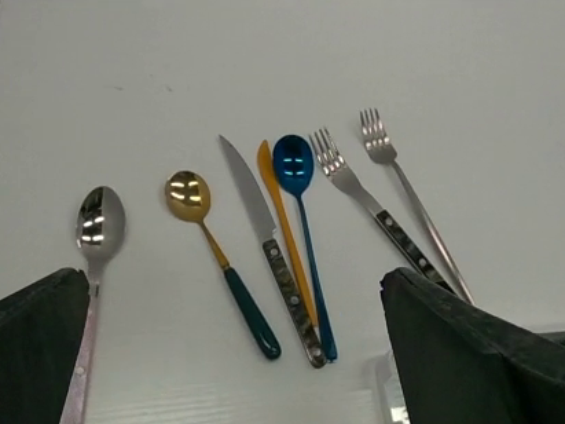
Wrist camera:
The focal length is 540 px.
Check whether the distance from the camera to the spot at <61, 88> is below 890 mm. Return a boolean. true
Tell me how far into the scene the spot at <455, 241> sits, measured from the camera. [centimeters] 50.2 cm
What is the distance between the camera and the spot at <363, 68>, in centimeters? 58.7 cm
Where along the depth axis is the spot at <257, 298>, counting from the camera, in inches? 17.9 in
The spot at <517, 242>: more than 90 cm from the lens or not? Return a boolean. false
